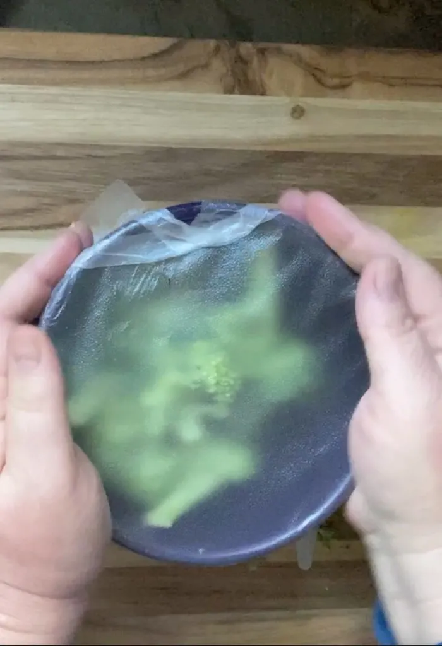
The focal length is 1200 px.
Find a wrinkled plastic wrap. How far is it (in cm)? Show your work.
Location: (211, 373)
Endpoints: (174, 207), (249, 556)
Size in pixels = sqrt((249 - 174)**2 + (556 - 207)**2) = 357 px
Real size ~ 15.6 cm
Depth = focal length * real size / size in pixels = 1200 * 15.6 / 357 = 52.4 cm
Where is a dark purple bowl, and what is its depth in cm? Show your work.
Location: (286, 455)
Endpoints: (216, 563), (320, 240)
Size in pixels = sqrt((320 - 216)**2 + (563 - 240)**2) = 339 px
Real size ~ 14.7 cm
Depth = focal length * real size / size in pixels = 1200 * 14.7 / 339 = 52.0 cm
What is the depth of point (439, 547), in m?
0.517
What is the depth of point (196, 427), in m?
0.529
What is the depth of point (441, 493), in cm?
50.8
